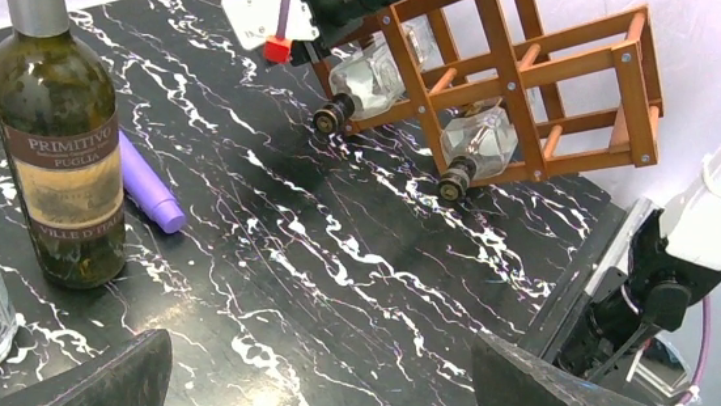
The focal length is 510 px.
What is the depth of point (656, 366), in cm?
57.4
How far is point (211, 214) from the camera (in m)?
0.532
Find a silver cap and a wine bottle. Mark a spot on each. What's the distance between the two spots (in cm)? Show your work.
Silver cap: at (50, 20), depth ≈ 28.0 cm
Wine bottle: at (50, 85), depth ≈ 29.7 cm
Gap across the image ≈ 3.1 cm
Depth gap = 29.7 − 28.0 = 1.7 cm
Total distance = √(gap across the image² + depth gap²) = √(3.1² + 1.7²) = 3.5 cm
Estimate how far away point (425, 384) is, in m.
0.479
